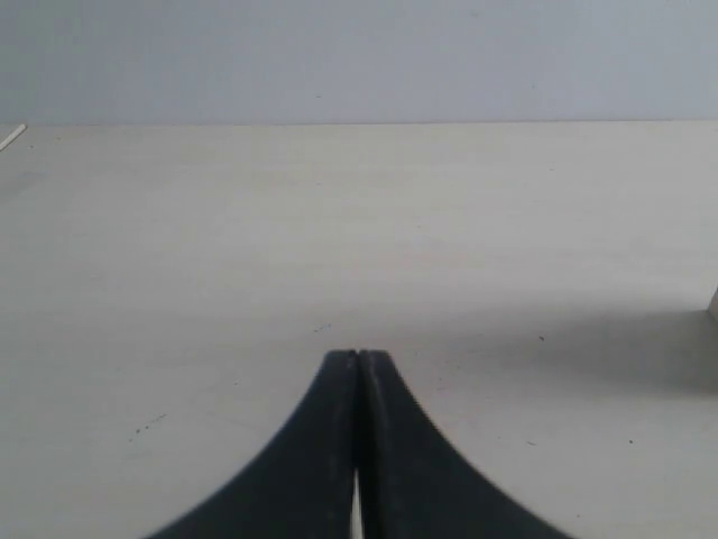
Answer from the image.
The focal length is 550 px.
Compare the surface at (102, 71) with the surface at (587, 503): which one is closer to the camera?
the surface at (587, 503)
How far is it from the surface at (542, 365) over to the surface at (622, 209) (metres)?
0.222 m
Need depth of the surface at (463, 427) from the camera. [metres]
0.315 m
